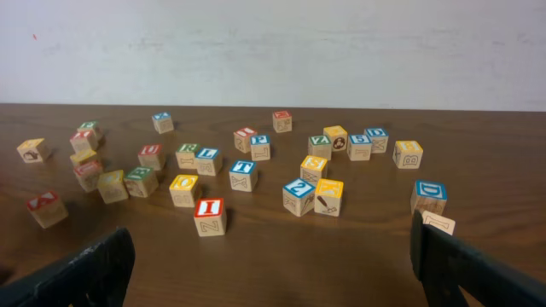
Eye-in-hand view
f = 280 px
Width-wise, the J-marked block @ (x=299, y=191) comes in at 1.4 inches.
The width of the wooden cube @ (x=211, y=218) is 1.3 inches.
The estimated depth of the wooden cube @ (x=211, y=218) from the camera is 11.7 inches.
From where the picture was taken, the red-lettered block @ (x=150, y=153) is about 16.4 inches away.
